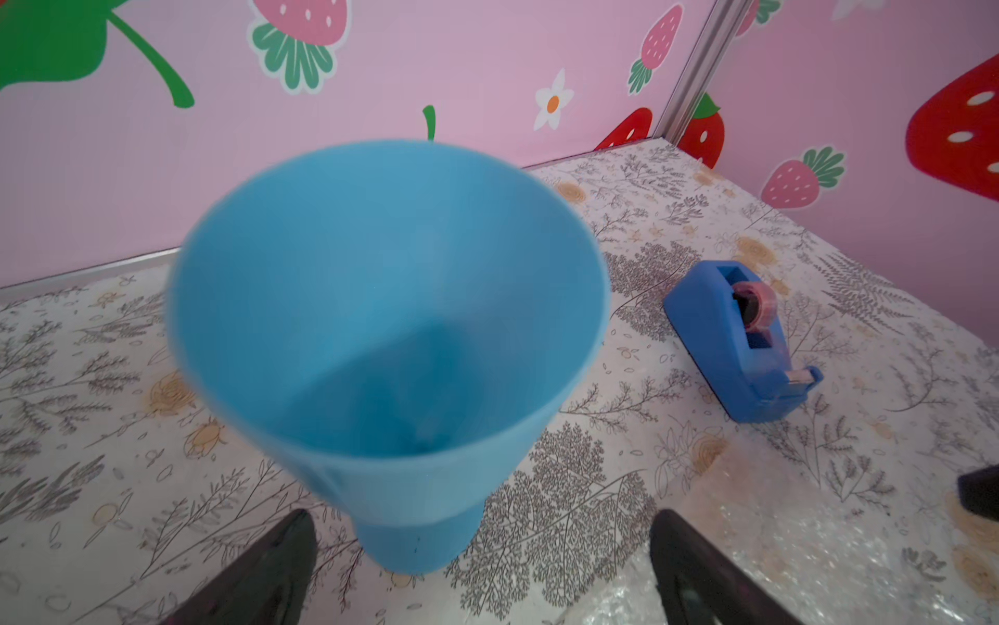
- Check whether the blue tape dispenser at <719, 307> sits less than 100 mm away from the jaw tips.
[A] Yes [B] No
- [B]
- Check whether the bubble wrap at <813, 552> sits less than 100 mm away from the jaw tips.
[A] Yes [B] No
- [B]
